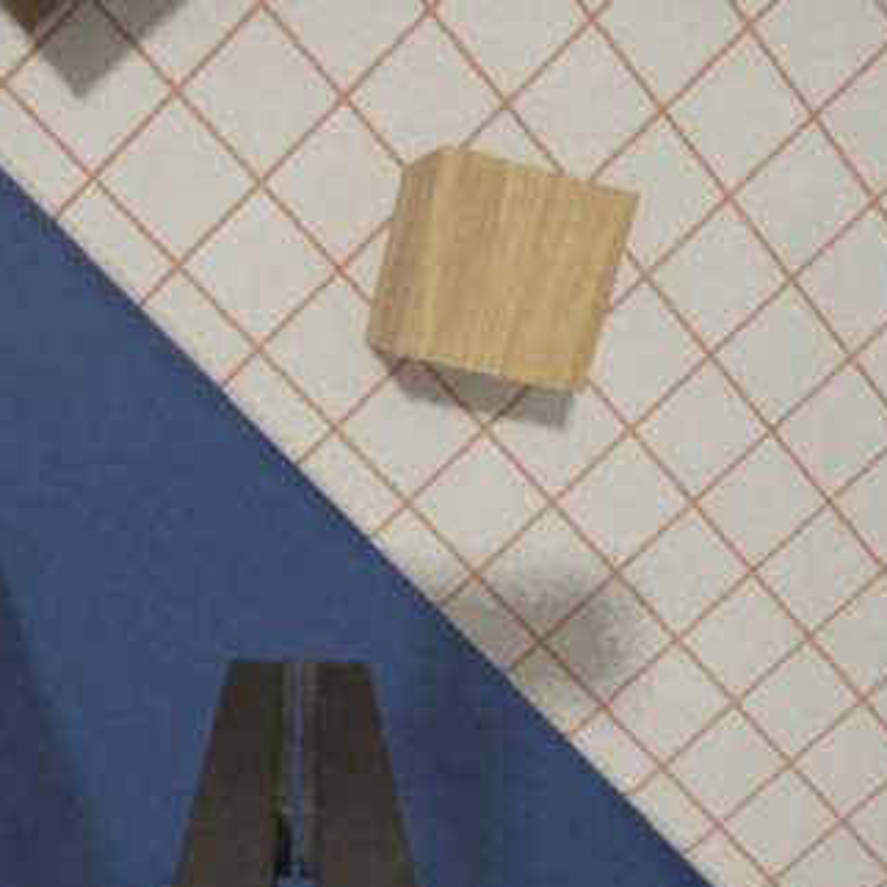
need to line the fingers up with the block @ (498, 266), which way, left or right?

Right

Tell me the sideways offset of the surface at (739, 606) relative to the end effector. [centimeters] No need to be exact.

10 centimeters right

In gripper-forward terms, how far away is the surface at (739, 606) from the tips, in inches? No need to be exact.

3 inches

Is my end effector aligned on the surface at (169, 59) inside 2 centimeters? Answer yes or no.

No

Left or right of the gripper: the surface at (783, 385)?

Right

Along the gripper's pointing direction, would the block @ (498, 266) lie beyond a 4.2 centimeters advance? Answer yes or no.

Yes

